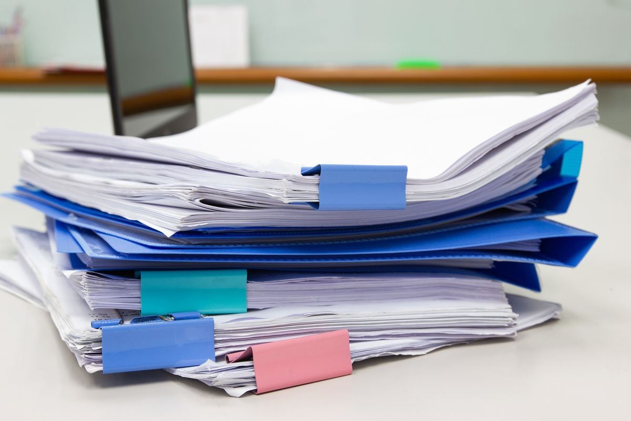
Lengthwise, the blue binder clip at [156, 342] comes in at around 5.0 cm.
Along the camera's viewing axis, the green object on shelf is 201.9 cm out.
At full length, the green object on shelf measures close to 9.2 cm.
From one end to the other, the teal plastic clip on paper at [193, 291] is roughly 4.9 cm.
Measured from the camera, the blue binder clip at [156, 342] is 42.2 cm away.
The camera's distance to the teal plastic clip on paper at [193, 291] comes out to 44.1 cm.
Measured along its longest side, the pink plastic clip on paper at [297, 360] is about 5.6 cm.
